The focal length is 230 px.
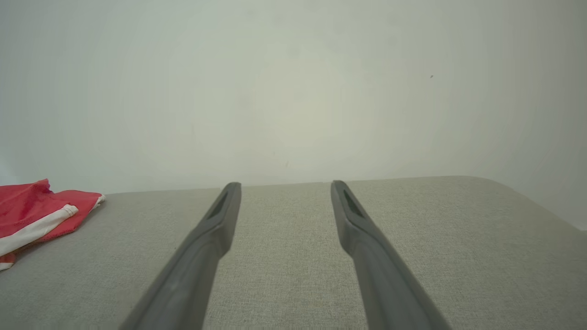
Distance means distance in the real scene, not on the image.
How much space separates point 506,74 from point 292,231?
623 mm

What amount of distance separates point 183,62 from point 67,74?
16.02 inches

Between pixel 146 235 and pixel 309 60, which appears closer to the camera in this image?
pixel 146 235

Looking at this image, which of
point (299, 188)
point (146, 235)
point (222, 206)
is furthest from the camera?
point (299, 188)

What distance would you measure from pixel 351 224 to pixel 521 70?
0.714 m

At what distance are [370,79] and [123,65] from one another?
691 millimetres

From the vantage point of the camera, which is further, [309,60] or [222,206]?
[309,60]

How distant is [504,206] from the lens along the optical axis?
0.358 meters

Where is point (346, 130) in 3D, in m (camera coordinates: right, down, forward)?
(0.145, -0.142, 0.609)

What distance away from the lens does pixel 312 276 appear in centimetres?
26.6

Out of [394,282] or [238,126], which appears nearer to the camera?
[394,282]

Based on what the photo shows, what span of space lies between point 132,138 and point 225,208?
31.55 inches

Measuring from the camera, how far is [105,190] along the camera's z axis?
0.806 metres

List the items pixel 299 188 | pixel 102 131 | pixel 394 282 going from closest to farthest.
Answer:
pixel 394 282 < pixel 299 188 < pixel 102 131

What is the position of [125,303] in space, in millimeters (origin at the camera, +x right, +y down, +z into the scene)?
(-201, 145, 261)

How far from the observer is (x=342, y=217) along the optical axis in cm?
9.1

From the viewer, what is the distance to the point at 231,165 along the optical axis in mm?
696

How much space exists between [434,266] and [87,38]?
0.984 m

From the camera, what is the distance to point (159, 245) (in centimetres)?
34.4

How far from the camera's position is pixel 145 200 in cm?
51.9

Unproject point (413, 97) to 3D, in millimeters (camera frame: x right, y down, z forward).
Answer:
(300, -213, 555)

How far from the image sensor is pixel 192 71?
23.91 inches

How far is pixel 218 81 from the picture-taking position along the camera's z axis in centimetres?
60.8
